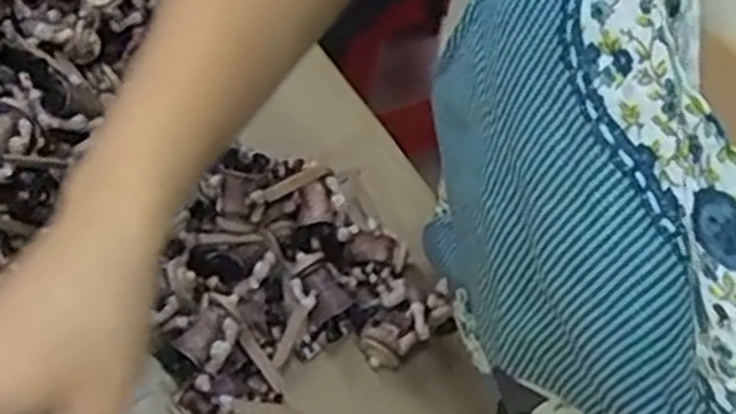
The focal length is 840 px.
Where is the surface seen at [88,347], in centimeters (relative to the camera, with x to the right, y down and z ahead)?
(-10.4, 5.2, 30.7)

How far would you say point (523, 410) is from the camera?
1.169 feet

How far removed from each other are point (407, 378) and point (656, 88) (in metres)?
0.365

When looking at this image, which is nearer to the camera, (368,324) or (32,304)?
(32,304)

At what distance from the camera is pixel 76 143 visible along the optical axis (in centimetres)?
52.9

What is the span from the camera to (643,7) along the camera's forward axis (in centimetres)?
21.5

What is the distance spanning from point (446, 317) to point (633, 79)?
34.6 centimetres

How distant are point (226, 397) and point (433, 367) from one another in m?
0.137

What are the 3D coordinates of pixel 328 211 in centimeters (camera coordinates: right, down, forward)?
(-2.7, 0.3, 56.1)

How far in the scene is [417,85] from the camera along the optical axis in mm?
1395

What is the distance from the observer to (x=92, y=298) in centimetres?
30.9

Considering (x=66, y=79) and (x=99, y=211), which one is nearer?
(x=99, y=211)

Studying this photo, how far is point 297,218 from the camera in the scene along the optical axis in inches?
22.53

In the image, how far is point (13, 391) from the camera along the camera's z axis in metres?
0.295

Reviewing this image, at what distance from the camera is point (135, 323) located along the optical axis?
1.034ft

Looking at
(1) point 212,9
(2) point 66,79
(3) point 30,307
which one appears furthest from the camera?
(2) point 66,79

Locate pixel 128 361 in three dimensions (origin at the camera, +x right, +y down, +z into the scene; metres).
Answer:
(-0.091, 0.058, 0.314)

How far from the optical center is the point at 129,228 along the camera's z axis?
319 millimetres

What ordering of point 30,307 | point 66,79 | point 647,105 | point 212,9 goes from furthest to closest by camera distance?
1. point 66,79
2. point 212,9
3. point 30,307
4. point 647,105

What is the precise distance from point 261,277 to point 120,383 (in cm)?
24.6

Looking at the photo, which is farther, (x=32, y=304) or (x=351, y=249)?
(x=351, y=249)

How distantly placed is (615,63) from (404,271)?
36.5 centimetres

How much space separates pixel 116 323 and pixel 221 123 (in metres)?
0.091
